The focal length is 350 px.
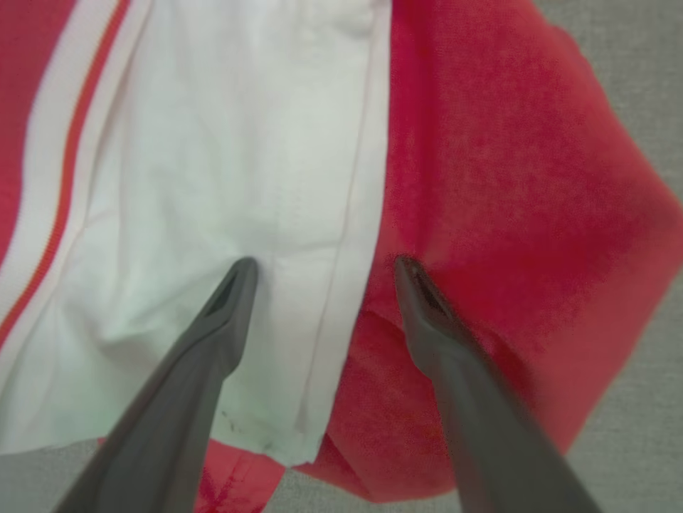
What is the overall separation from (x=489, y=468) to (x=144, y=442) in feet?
0.19

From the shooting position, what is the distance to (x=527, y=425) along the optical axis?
0.06m

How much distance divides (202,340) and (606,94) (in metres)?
0.14

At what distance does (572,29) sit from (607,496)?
16.9 centimetres

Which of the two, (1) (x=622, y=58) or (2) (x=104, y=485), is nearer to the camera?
(2) (x=104, y=485)

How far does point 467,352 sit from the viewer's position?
0.248ft

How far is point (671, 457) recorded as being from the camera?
5.32 inches

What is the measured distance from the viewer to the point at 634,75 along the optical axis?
0.11 metres

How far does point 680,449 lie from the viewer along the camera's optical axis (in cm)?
13.4

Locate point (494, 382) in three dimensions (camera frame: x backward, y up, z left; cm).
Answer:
(-6.9, -2.4, -2.9)

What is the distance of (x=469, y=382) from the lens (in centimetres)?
7.1

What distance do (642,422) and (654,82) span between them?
4.63 inches

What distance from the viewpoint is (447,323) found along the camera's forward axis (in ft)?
0.27

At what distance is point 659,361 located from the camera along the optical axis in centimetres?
12.7

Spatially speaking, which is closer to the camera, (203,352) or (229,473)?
(203,352)

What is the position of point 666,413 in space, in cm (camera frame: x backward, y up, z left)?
(-13.1, -5.7, -11.8)

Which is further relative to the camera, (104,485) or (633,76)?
(633,76)
